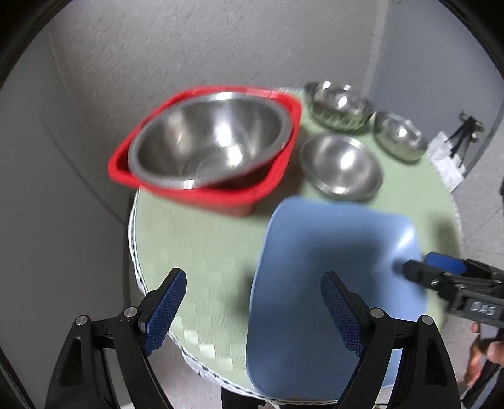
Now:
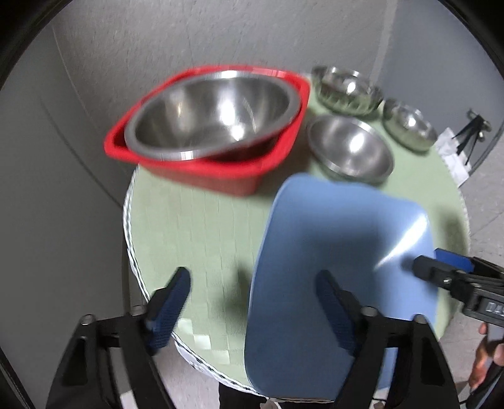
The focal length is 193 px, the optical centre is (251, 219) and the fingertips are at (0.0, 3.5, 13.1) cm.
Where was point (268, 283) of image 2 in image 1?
[267, 292]
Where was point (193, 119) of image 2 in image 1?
[191, 142]
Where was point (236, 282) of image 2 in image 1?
[236, 295]
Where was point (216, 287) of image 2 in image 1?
[219, 300]
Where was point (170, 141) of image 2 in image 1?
[170, 164]
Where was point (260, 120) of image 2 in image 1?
[255, 142]
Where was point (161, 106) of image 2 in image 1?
[160, 129]
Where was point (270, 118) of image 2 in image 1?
[265, 140]
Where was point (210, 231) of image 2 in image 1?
[211, 249]
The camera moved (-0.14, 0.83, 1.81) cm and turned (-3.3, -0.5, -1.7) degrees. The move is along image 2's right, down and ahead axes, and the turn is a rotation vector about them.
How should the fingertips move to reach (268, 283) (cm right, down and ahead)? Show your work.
Match in image 1: (267, 292)
Lens distortion: small
Without the rotation = (267, 292) rotated by (3.3, 0.5, 1.7) degrees = (266, 280)
Parallax in y = 280 - 283 = -3 px, too small to triangulate
Depth ~ 12.2 cm
Right of the camera ~ 1.2 cm
Down from the camera ~ 4.2 cm
Offset = (right, down, depth) - fingertips = (1.2, 4.2, 12.2) - (0.0, 3.5, 13.1) = (1.2, 0.7, -0.9) cm
Is that point where the fingertips would close? yes
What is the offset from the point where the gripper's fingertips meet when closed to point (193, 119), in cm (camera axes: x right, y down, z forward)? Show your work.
Match in image 1: (191, 142)
Lens distortion: too large to triangulate
Depth ~ 25.5 cm
Right of the camera ~ -8.8 cm
Down from the camera ~ -15.1 cm
Offset = (right, down, depth) - fingertips = (-8.8, -15.1, 25.5) - (0.0, 3.5, 13.1) = (-8.8, -18.6, 12.4) cm
Is that point where the fingertips would close? no
